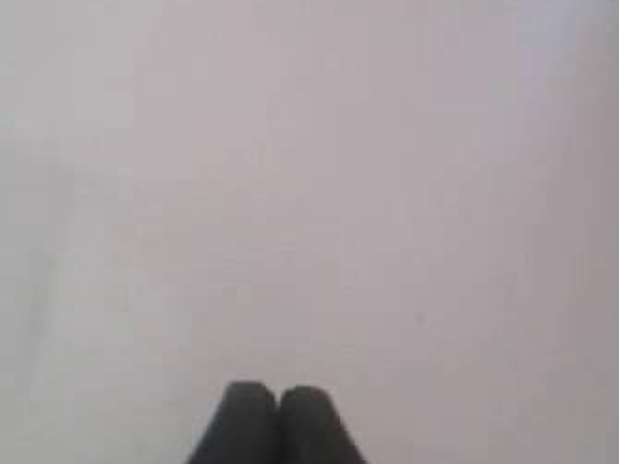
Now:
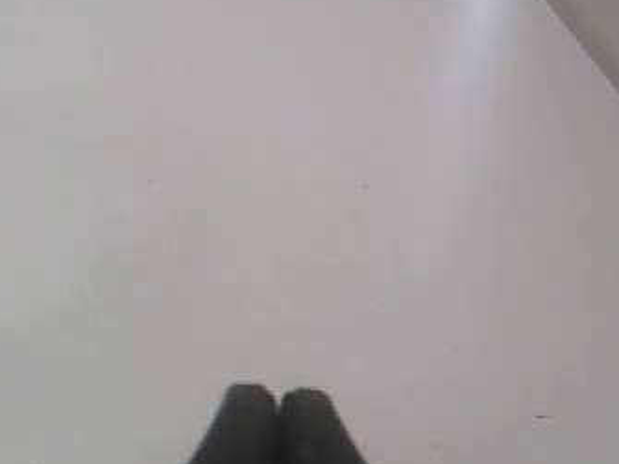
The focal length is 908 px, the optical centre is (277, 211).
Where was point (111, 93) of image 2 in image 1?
[213, 178]
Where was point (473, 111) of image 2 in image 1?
[540, 232]
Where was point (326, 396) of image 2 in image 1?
on the gripper
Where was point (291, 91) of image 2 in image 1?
[375, 187]
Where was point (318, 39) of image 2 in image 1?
[408, 112]
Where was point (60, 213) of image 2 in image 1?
[167, 334]
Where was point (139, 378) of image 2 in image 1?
out of view
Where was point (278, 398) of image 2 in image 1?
on the gripper
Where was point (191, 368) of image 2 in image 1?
out of view
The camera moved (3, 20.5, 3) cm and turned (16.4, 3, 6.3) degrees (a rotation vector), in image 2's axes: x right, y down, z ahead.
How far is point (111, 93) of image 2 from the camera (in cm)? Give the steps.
Same point in image 1: (213, 178)
Lens distortion: small
Without the rotation = (213, 178) rotated by (-16.4, -3, -6.3) degrees = (173, 453)
Disparity in y = 453 - 93 = 360 px
Pixels from centre = 453 - 211 = 242 px
Depth = (focal length · move down - pixels from centre · move ahead) / disparity = (908 · 20.5 - 242 · 3) / 360 = (18614 - 726) / 360 = 17888 / 360 = 49.7 cm
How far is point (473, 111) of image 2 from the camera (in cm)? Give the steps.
Same point in image 1: (540, 232)
Lens distortion: small
Without the rotation = (540, 232) rotated by (-16.4, -3, -6.3) degrees = (515, 470)
Disparity in y = 470 - 111 = 359 px
Pixels from centre = 470 - 211 = 259 px
Depth = (focal length · move down - pixels from centre · move ahead) / disparity = (908 · 20.5 - 259 · 3) / 359 = (18614 - 777) / 359 = 17837 / 359 = 49.7 cm
